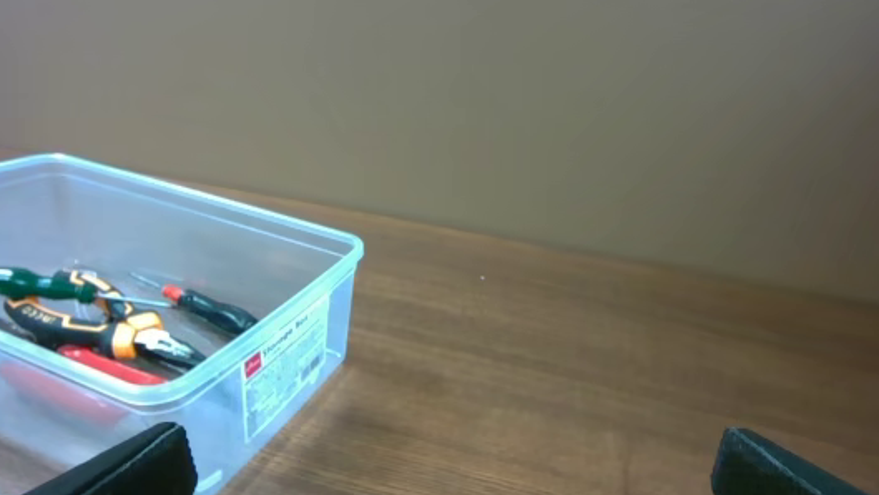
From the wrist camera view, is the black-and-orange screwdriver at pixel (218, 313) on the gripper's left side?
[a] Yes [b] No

a

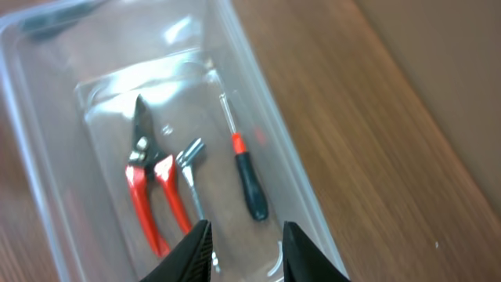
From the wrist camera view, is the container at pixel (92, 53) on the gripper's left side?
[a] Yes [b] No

a

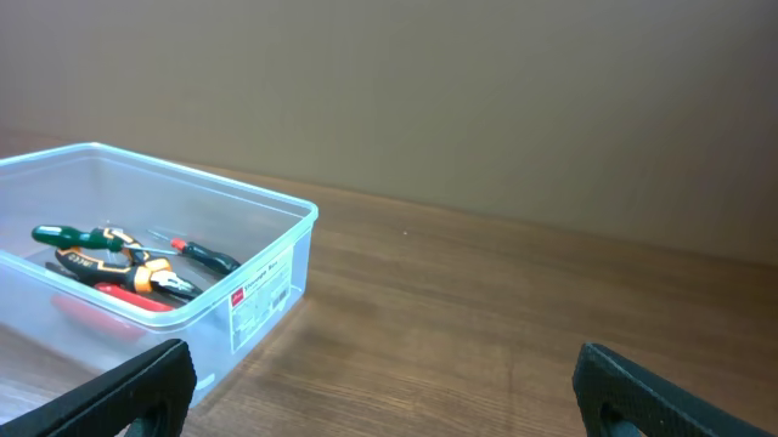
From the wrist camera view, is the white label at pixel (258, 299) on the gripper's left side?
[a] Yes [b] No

a

